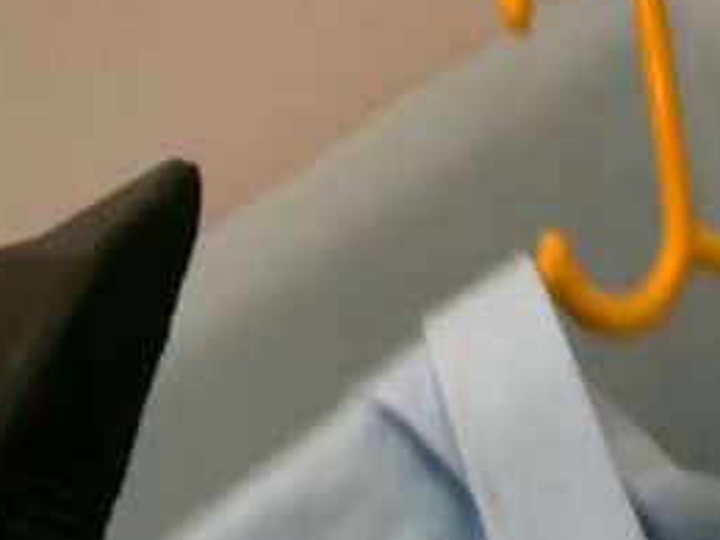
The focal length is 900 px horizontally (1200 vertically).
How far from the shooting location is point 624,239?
30.57 inches

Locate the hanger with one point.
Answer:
(657, 95)

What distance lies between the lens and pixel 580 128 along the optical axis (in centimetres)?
76.0

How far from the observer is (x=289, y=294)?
66.2 centimetres

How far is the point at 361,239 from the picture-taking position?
68.5cm

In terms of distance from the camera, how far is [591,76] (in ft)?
2.518

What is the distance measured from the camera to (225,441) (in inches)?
24.79

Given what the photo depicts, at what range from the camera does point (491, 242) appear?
72.7 centimetres

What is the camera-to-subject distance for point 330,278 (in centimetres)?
67.2
